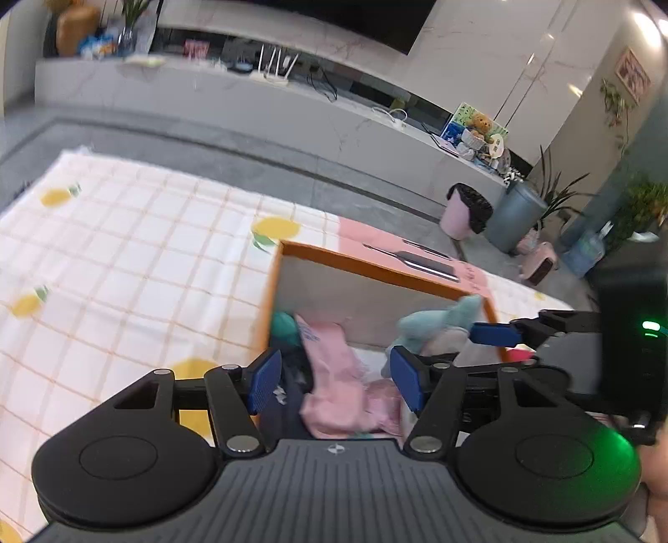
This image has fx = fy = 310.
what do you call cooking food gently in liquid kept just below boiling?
simmering

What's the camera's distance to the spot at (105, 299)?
about 24.3 centimeters

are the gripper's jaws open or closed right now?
open

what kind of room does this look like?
a living room

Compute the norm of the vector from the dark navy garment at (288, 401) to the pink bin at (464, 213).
about 137.7 centimeters

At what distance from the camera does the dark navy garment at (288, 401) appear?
about 21.5 centimeters

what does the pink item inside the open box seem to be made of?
soft fabric

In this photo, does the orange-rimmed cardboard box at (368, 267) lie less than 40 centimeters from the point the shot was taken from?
yes

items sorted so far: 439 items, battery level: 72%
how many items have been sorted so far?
439 items have been sorted so far.

